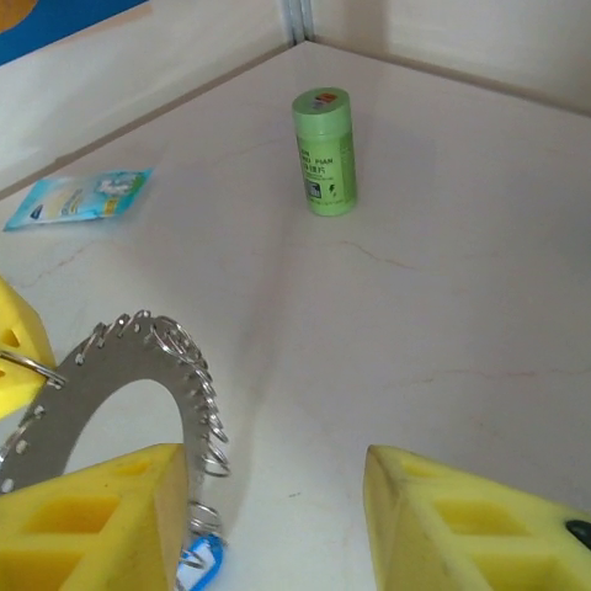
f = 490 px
Question: Reading the scene right to left like a line of text, which comes first, the small blue key seen at column 201, row 557 or the green cylinder seen at column 323, row 150?
Answer: The green cylinder.

Question: Pulled directly away from the camera, would the small blue key seen at column 201, row 557 lead the way ahead of the green cylinder seen at column 323, row 150?
Answer: No.

Question: If the small blue key seen at column 201, row 557 were pushed toward the right edge of the photo, would it get horizontally farther from the green cylinder seen at column 323, row 150?
Answer: No.

Question: If a function returns true when its first argument is farther from the camera, does `check(the green cylinder seen at column 323, row 150, the small blue key seen at column 201, row 557)` return true?
Answer: Yes.

